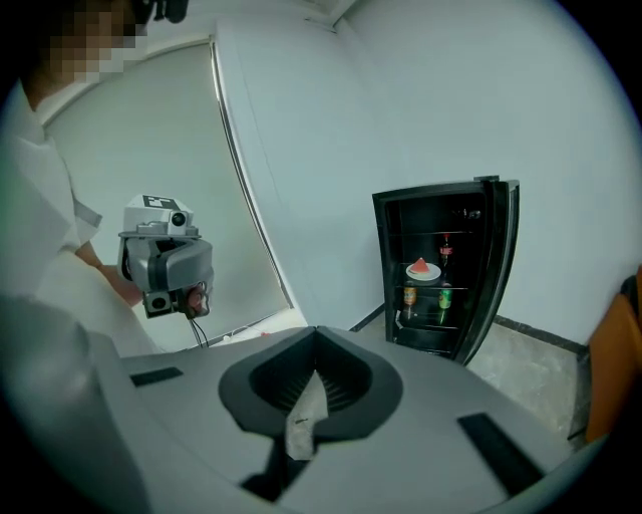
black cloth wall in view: 0
